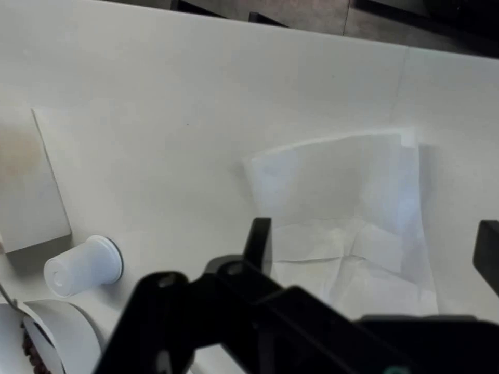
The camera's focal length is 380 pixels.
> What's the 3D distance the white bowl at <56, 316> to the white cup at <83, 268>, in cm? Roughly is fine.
About 7 centimeters, straight-line.
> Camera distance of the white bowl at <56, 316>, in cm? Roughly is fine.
Estimated at 36 centimeters.
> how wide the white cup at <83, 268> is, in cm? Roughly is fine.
Something like 4 centimeters.
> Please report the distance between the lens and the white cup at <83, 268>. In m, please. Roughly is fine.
Maybe 0.34 meters.
